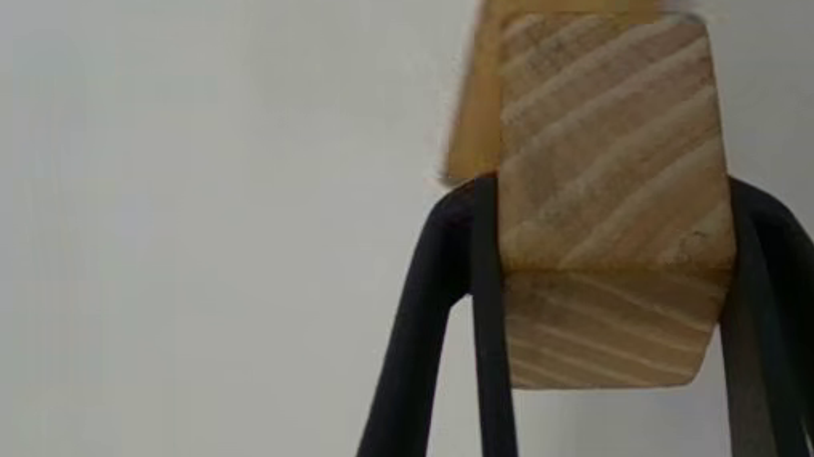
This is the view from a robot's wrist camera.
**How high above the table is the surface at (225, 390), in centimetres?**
0.0 centimeters

